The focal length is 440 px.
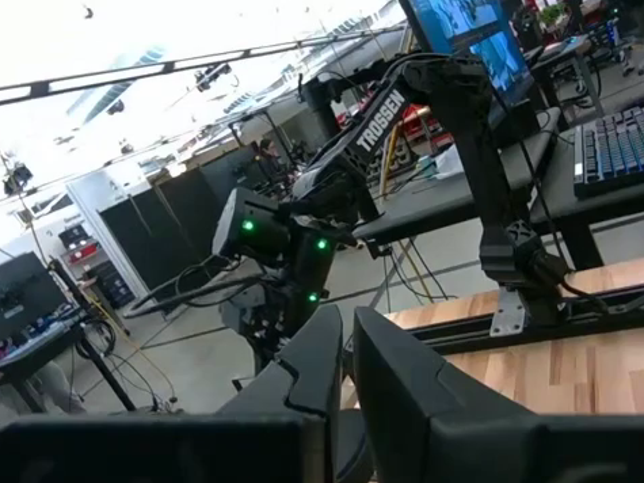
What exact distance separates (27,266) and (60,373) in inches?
32.36

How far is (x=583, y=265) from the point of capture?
36.26 inches

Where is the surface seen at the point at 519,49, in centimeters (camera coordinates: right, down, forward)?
(57.3, -55.7, 129.4)

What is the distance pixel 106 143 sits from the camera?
467.8cm

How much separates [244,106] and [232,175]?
80.0 centimetres

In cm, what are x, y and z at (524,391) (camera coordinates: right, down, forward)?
(26.3, 19.6, 57.8)

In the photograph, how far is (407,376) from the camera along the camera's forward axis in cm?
6.9

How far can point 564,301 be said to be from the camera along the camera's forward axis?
65.1cm

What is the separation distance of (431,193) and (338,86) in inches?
14.12

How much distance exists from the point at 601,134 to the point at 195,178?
4596 millimetres

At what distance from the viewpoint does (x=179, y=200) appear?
5.027 m

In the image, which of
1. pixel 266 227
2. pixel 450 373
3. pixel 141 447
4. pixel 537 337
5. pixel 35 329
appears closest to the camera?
pixel 141 447

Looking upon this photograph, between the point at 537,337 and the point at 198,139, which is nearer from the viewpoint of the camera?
the point at 537,337

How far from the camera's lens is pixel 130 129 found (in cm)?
478.6

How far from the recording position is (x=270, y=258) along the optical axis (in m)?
0.462

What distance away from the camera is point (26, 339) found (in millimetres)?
2730

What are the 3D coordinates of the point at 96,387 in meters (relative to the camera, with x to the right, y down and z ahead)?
(-1.858, 1.200, 3.516)

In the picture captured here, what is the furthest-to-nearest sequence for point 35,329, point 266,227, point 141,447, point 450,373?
point 35,329, point 266,227, point 450,373, point 141,447

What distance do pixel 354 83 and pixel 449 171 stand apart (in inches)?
13.50

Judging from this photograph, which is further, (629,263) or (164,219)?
(164,219)

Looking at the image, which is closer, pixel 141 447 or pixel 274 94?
pixel 141 447

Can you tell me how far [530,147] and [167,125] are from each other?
4.570 meters

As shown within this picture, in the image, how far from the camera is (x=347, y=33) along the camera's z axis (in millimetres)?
4974
